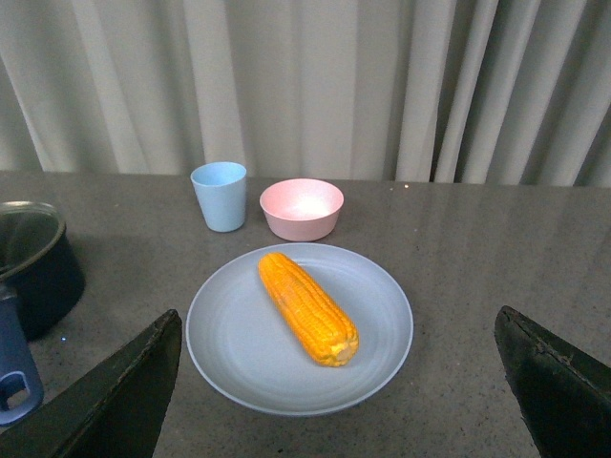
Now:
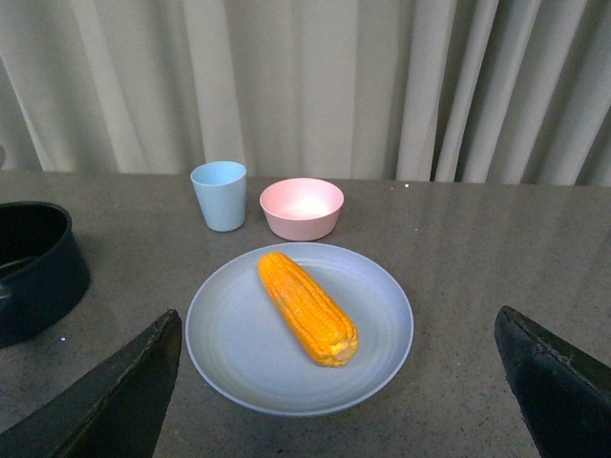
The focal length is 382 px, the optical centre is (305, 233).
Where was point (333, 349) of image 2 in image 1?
[333, 349]
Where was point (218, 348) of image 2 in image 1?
[218, 348]
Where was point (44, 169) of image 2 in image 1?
[44, 169]
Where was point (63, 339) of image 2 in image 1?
[63, 339]
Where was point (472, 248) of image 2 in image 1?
[471, 249]
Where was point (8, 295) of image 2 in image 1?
[13, 295]
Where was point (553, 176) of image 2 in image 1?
[552, 177]
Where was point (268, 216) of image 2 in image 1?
[268, 216]
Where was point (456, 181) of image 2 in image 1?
[456, 182]
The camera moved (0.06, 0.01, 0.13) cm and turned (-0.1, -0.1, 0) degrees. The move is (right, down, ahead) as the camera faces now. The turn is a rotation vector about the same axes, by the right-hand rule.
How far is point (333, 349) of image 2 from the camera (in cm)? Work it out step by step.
Match in image 1: (333, 349)
Lens distortion: small
Corrected for the turn = (333, 349) rotated by (0.1, 0.1, 0) degrees = (334, 348)
Disparity in x = 334 - 333 = 1 px, too small to triangulate
Estimated depth ≈ 33.5 cm
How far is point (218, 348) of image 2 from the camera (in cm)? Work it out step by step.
Match in image 1: (218, 348)
Lens distortion: small
Corrected for the turn = (218, 348) rotated by (0.1, 0.1, 0) degrees = (219, 347)
Disparity in x = 219 - 218 = 1 px, too small to triangulate
Estimated depth ≈ 37.2 cm
